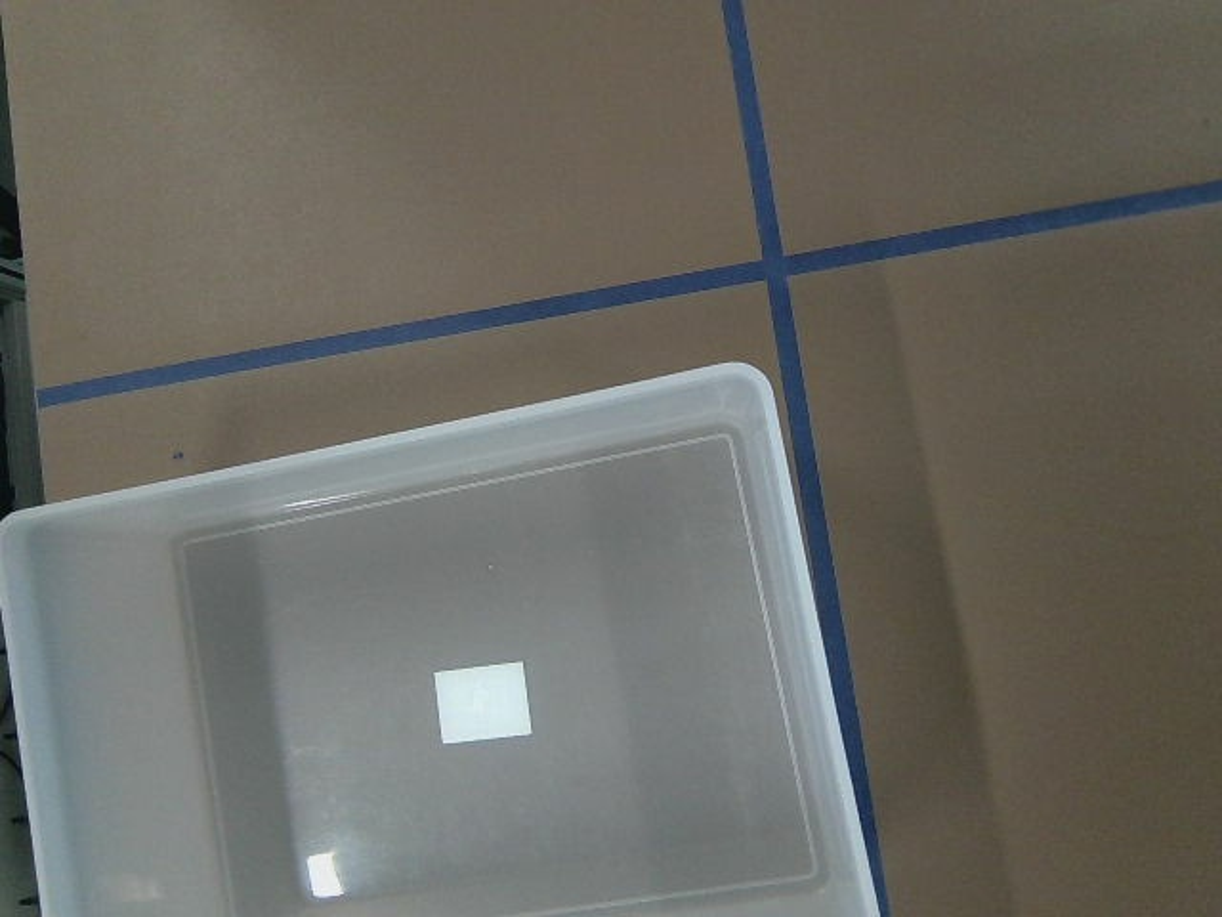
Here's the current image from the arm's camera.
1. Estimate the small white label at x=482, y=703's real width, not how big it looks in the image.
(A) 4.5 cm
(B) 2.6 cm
(A) 4.5 cm
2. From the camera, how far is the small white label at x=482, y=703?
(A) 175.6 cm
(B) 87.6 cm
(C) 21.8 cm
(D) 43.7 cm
(D) 43.7 cm
